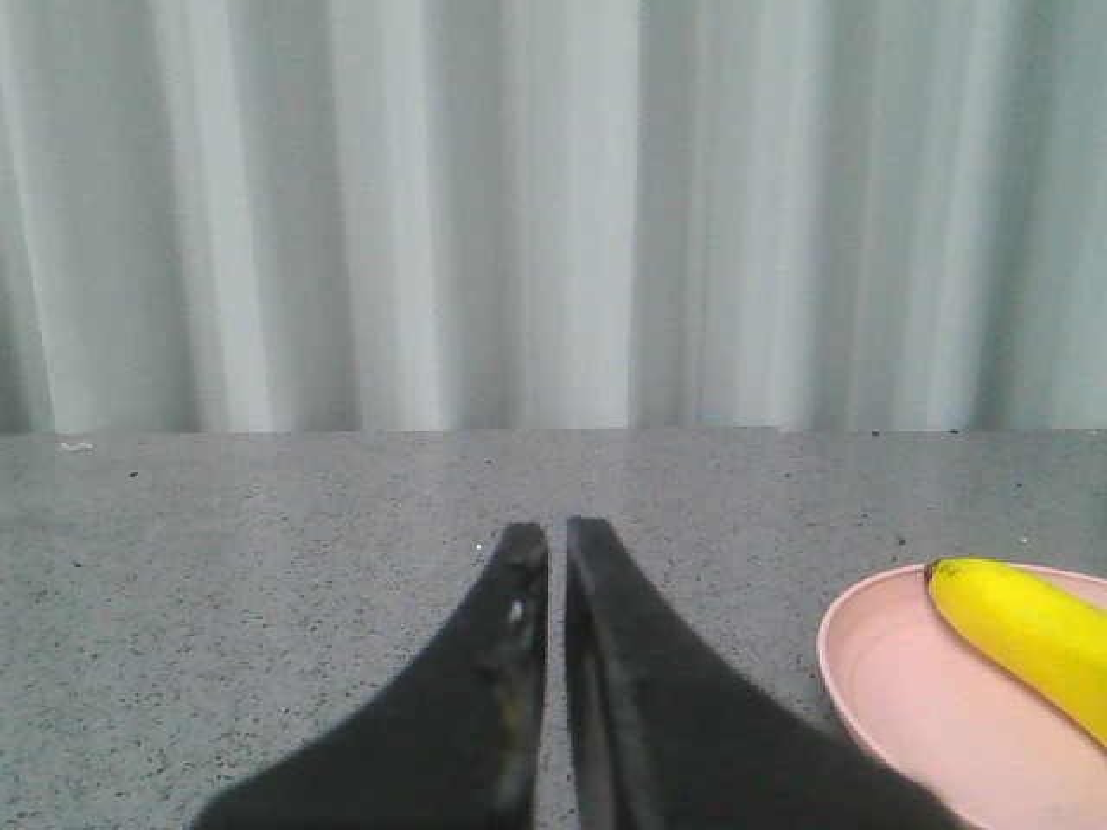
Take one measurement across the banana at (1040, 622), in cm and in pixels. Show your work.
Physical span ≈ 4.1 cm
Endpoints: (1006, 668), (1065, 591)
Apparent span = √((1065 − 1006)² + (668 − 591)²) = 97 px
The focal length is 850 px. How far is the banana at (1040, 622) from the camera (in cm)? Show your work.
Depth = focal length × physical span ÷ apparent span = 850 × 4.1 ÷ 97 = 35.9 cm
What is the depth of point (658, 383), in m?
0.711
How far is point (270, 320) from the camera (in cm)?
69.1
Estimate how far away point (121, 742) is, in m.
0.342
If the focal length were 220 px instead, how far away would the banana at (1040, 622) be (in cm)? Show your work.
Depth = focal length × physical span ÷ apparent span = 220 × 4.1 ÷ 97 = 9.3 cm
